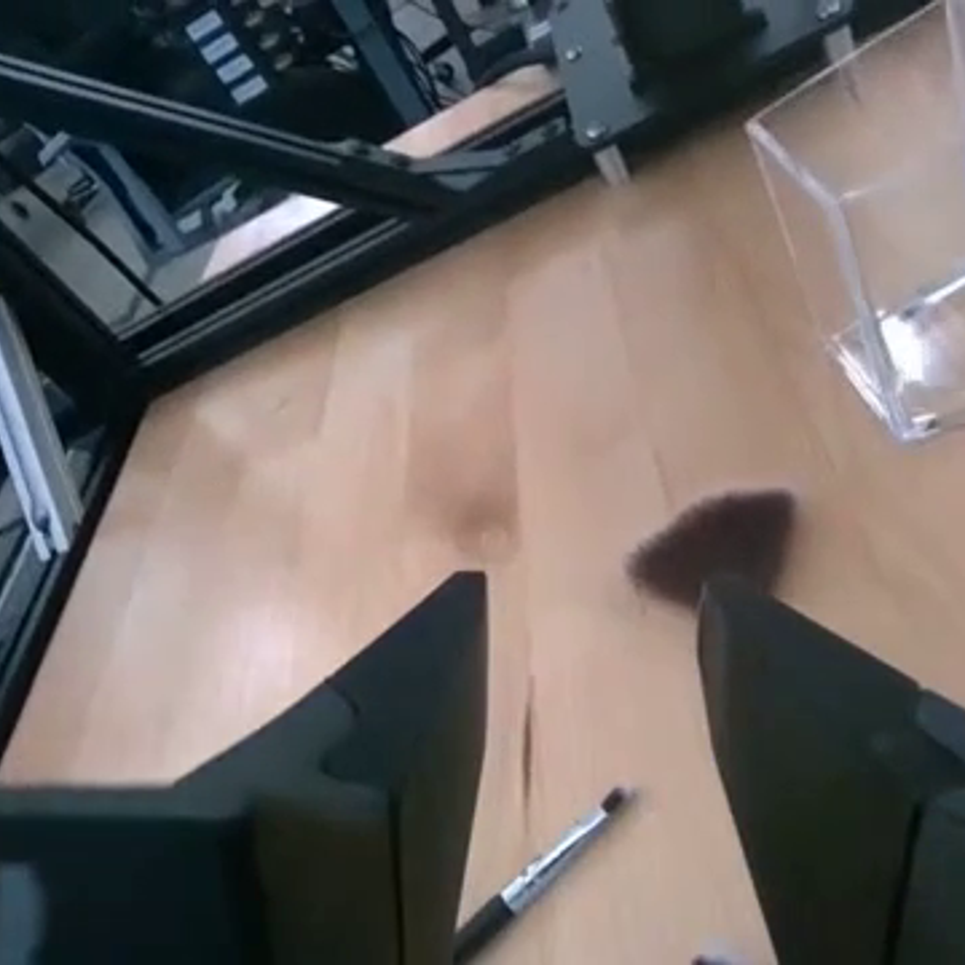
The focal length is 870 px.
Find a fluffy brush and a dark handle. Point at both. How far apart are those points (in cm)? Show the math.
Fluffy brush: pixel (727, 534), depth ≈ 24.4 cm
Dark handle: pixel (491, 920), depth ≈ 20.0 cm
Offset in the image plane ≈ 10.8 cm
Depth offset = 24.4 - 20.0 = 4.4 cm
Total distance = √(offset in the image plane² + depth offset²) = √(10.8² + 4.4²) = 11.7 cm
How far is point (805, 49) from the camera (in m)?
0.37
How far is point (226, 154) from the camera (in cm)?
41.0
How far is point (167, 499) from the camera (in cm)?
41.9
